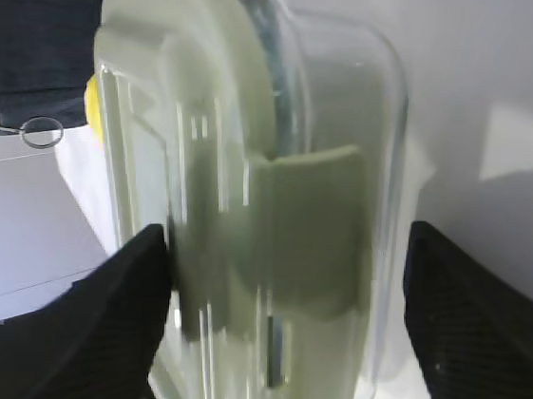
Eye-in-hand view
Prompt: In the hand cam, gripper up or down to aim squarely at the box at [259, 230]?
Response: Up

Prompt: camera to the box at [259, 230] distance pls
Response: ~0.088 metres

